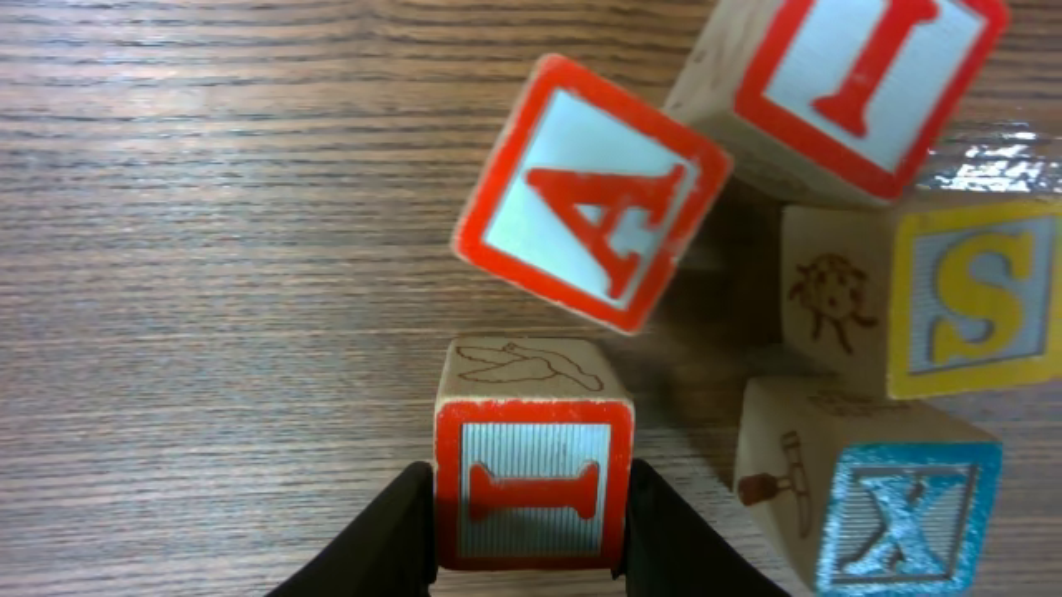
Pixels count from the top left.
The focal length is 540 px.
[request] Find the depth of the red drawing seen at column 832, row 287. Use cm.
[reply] About 9.3 cm.
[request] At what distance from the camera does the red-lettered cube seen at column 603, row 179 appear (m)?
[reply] About 0.072 m.
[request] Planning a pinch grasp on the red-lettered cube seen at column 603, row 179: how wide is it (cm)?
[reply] About 2.9 cm.
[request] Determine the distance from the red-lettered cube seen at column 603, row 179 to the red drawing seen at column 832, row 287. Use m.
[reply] About 0.049 m.
